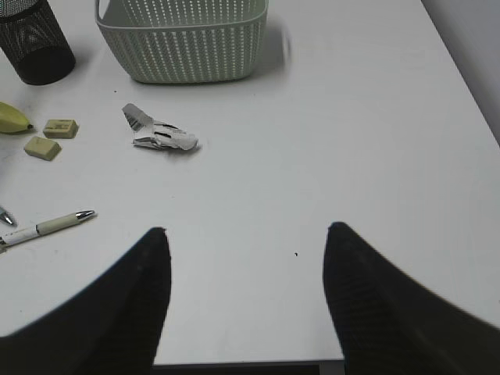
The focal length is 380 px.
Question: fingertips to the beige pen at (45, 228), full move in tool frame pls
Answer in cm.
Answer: Left: 19.5 centimetres / down: 13.4 centimetres / forward: 23.0 centimetres.

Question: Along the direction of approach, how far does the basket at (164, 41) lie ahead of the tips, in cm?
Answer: 37.3 centimetres.

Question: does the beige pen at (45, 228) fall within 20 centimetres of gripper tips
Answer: no

